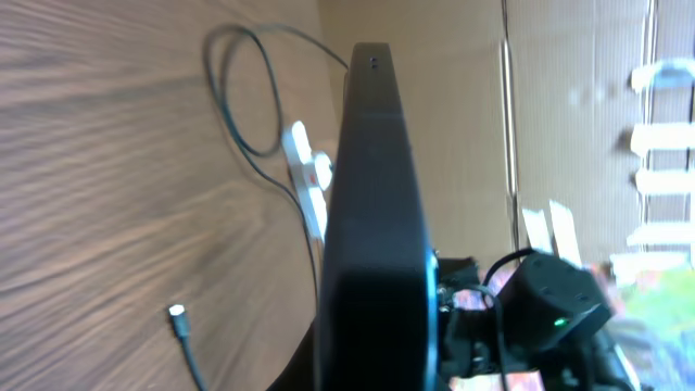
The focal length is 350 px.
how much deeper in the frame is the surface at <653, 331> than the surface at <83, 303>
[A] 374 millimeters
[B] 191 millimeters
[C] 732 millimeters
C
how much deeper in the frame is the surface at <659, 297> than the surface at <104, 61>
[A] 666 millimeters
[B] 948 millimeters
A
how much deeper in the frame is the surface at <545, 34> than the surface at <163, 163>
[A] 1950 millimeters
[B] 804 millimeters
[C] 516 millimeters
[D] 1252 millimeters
C
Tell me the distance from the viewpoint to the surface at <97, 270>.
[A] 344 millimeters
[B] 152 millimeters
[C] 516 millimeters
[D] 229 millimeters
D
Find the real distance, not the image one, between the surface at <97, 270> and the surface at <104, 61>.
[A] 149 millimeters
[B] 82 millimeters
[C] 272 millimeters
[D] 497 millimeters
A
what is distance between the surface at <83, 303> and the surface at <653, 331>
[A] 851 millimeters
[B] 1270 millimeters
B
